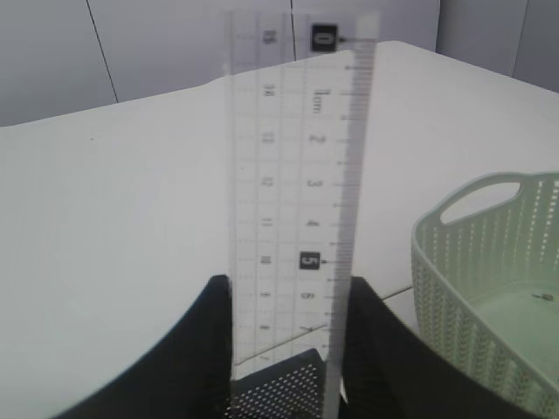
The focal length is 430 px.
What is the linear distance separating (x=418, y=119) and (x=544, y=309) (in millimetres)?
348

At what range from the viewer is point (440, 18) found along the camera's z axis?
3.737 feet

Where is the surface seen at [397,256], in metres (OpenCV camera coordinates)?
(0.101, 0.052, 0.370)

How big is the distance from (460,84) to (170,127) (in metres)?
0.47

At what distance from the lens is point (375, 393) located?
0.236ft

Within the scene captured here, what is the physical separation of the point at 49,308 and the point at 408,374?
352 millimetres

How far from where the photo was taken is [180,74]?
0.91 m

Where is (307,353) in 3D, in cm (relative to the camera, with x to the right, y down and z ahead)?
(0.7, 4.3, 11.7)

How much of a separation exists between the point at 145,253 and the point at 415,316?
0.24m

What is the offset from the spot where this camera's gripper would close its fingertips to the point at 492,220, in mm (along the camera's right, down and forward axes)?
(140, -15, 171)

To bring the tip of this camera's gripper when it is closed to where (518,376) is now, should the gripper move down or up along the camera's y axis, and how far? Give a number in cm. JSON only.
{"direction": "down", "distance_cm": 4.4}

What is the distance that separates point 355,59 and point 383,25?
107.9 centimetres

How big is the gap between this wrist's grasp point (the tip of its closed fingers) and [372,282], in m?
0.24

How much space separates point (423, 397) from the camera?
0.07 meters

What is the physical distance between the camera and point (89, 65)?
0.83 metres

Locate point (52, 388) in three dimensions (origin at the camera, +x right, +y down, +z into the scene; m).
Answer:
(-0.151, 0.128, 0.288)

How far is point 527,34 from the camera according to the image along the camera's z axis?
3.106ft

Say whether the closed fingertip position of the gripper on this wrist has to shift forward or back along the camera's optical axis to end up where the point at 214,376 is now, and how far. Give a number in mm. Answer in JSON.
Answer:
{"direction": "back", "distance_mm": 45}

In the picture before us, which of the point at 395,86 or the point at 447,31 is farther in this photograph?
the point at 447,31

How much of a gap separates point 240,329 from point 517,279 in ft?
0.94

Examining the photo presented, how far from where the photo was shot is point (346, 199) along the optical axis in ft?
0.34

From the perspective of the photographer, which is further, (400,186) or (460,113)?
(460,113)

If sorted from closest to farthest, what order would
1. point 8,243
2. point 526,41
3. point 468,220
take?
point 468,220 → point 8,243 → point 526,41

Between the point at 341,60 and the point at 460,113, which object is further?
the point at 460,113

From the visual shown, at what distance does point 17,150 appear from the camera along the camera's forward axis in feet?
2.04

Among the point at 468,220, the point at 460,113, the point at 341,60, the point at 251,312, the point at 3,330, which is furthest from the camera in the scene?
the point at 460,113

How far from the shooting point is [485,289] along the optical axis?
316 millimetres
